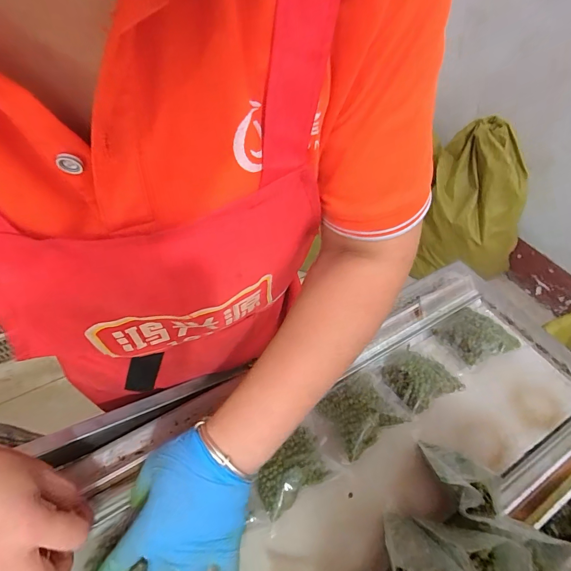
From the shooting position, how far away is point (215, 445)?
0.268 m

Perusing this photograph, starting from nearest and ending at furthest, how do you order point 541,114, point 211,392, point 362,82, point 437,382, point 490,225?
point 362,82 → point 437,382 → point 211,392 → point 490,225 → point 541,114

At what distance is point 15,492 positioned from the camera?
0.257 metres

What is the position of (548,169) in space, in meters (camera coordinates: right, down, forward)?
(1.035, -0.458, 1.372)

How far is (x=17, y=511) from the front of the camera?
24.9 centimetres

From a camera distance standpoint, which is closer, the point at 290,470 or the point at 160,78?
the point at 160,78

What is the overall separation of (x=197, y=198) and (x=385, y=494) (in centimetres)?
34.4

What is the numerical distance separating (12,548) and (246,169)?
30.4 cm

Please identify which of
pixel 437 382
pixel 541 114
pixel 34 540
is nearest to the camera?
pixel 34 540

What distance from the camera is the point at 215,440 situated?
0.883 ft

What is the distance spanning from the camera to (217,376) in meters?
0.472

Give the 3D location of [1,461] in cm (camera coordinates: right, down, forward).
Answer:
(-21.9, 13.6, 26.8)

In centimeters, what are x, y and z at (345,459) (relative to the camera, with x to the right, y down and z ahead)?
(6.2, 17.9, 35.8)

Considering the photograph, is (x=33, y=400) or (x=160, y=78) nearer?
(x=160, y=78)

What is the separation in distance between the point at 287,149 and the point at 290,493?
317 millimetres

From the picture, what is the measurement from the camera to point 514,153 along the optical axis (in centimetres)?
115.2

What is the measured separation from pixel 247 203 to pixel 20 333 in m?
0.171

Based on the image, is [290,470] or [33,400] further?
[33,400]

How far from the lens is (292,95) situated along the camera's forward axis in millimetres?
172

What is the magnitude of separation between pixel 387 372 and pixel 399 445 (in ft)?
0.268

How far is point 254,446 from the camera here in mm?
263

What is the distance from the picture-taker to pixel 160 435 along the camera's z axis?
41.3cm

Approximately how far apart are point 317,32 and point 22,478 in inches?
14.04
